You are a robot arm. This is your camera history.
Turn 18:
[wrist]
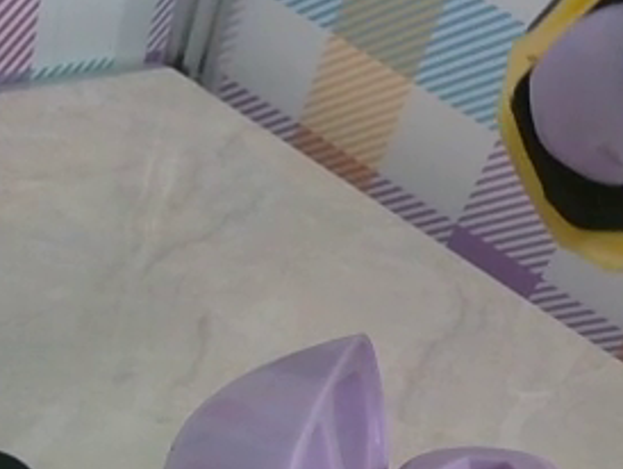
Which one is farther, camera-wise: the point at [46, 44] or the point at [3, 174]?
point at [46, 44]
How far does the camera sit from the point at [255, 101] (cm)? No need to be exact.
87
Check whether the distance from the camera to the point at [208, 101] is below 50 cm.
No
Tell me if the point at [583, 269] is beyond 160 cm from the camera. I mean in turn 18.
No
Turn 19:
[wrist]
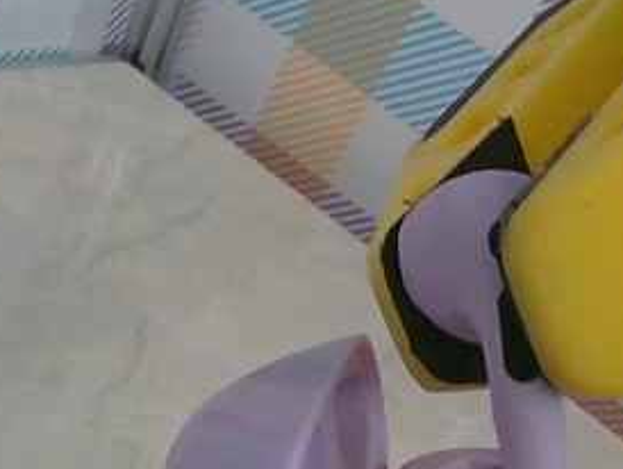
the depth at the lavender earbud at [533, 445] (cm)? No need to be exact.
7
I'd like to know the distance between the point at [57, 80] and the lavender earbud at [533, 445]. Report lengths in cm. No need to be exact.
70
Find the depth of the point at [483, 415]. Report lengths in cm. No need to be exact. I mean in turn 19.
59
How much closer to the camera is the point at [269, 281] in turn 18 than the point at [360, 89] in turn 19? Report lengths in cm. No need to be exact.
20
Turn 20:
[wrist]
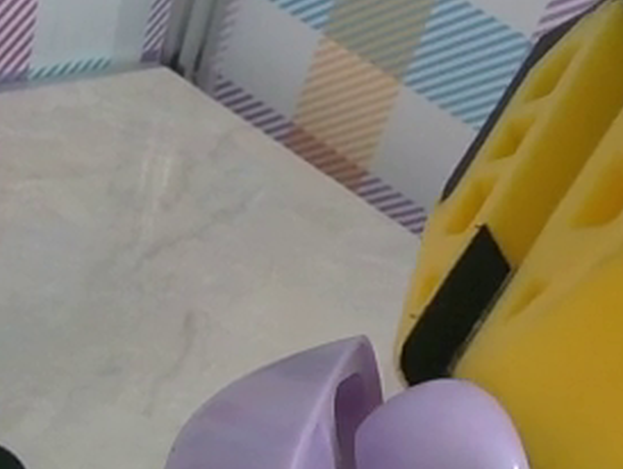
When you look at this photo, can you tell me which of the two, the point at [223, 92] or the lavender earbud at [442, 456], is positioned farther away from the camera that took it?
point at [223, 92]
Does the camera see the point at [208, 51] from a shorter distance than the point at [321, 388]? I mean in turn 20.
No
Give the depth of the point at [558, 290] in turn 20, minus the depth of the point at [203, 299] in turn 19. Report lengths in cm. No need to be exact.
-49
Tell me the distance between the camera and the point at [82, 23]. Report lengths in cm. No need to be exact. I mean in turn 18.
77
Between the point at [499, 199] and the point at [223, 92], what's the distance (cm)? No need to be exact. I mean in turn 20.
80
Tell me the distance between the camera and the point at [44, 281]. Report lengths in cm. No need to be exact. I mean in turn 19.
52
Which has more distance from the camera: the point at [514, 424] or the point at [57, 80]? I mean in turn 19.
point at [57, 80]
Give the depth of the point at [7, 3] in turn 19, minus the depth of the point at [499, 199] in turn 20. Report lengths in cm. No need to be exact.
61
